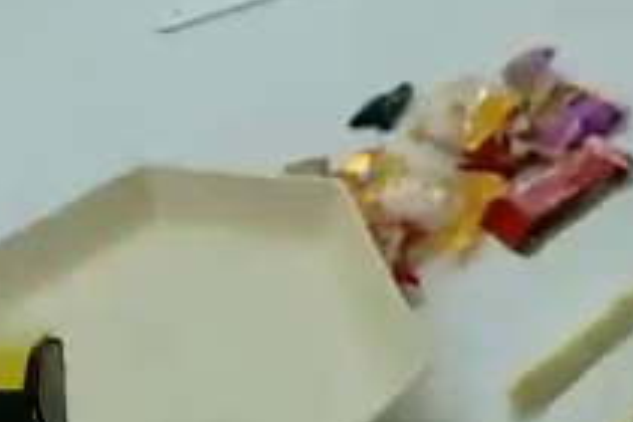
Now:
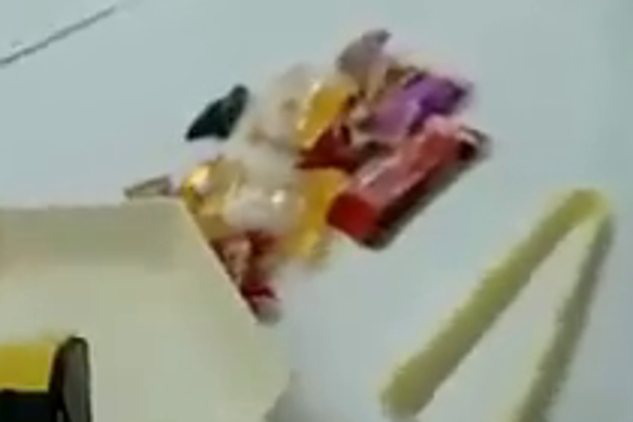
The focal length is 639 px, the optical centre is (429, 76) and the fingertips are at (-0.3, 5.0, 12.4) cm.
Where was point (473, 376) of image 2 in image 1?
[597, 388]
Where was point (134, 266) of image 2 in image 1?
[288, 237]
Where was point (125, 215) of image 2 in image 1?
[282, 188]
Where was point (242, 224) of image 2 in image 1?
[399, 213]
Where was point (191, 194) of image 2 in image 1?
[351, 178]
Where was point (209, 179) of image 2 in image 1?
[370, 167]
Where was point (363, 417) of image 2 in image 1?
[488, 410]
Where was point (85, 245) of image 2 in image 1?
[241, 211]
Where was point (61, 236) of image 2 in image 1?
[216, 200]
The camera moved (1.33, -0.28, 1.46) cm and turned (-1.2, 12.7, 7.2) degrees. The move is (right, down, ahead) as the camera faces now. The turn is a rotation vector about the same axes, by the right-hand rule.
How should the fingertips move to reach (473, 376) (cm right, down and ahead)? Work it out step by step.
Match in image 1: (597, 388)
Lens distortion: too large to triangulate
Depth ≈ 22.6 cm
Right of the camera ≈ 1.7 cm
Down from the camera ≈ 11.5 cm
From the fingertips = (right, down, depth) - fingertips = (1.7, 11.5, 22.6) - (-0.3, 5.0, 12.4) = (2.0, 6.5, 10.2) cm
Between the fingers? no
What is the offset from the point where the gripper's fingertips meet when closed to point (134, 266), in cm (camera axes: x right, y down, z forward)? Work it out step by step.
Match in image 1: (288, 237)
Lens distortion: too large to triangulate
Depth ≈ 26.8 cm
Right of the camera ≈ -13.9 cm
Down from the camera ≈ 8.9 cm
From the fingertips = (right, down, depth) - fingertips = (-13.9, 8.9, 26.8) - (-0.3, 5.0, 12.4) = (-13.6, 3.9, 14.4) cm
Between the fingers? no
